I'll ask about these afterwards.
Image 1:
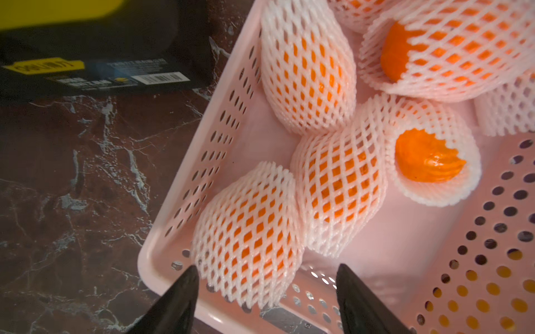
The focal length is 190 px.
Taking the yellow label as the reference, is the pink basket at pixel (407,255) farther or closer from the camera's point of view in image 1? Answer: farther
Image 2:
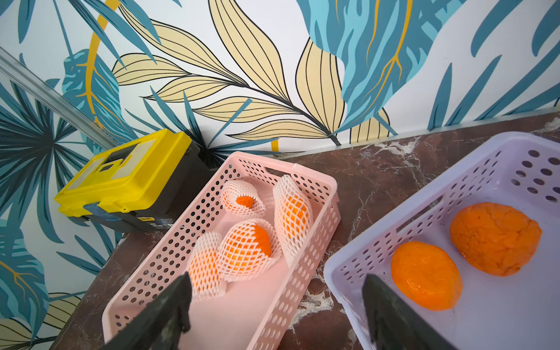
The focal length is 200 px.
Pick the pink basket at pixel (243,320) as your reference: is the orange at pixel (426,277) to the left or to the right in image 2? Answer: right
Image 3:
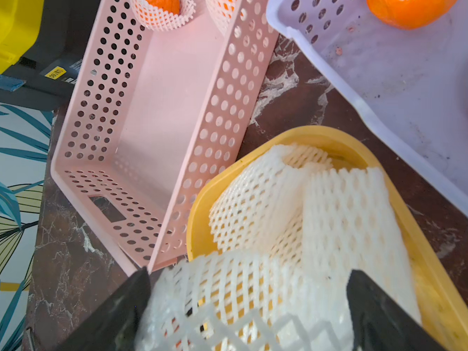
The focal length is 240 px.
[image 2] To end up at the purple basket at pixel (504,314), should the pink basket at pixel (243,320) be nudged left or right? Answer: right
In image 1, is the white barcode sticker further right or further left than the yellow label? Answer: right
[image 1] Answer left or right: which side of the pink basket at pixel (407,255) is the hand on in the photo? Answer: left
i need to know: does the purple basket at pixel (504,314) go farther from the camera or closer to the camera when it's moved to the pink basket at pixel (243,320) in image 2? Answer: farther
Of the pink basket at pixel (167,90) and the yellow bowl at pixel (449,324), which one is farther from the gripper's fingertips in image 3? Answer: the pink basket
